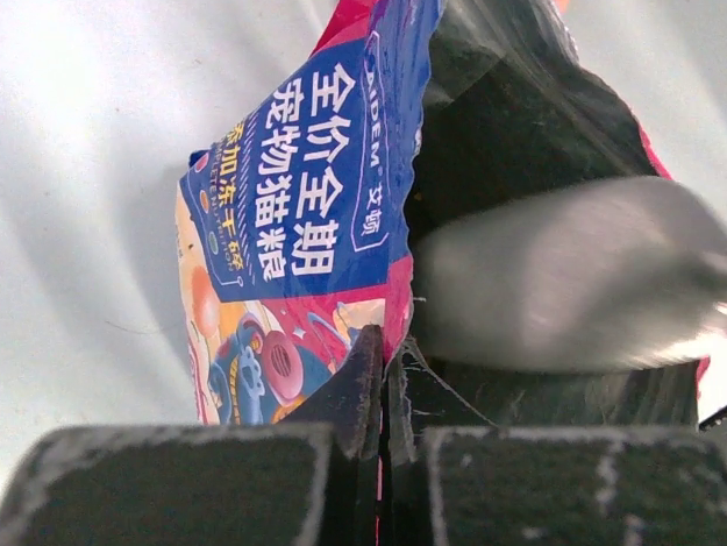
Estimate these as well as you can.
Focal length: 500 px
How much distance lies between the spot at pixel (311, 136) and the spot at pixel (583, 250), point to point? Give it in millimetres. ~94 mm
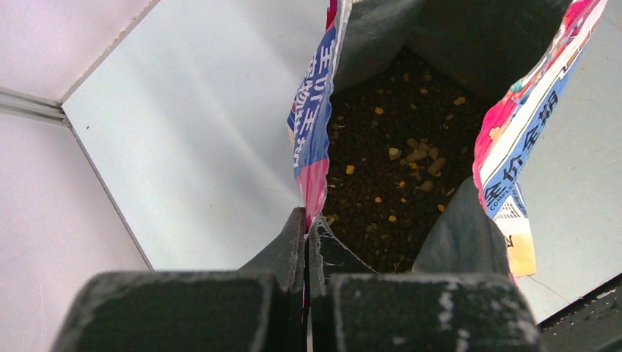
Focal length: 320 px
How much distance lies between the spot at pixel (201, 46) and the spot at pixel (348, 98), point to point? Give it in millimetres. ~268 mm
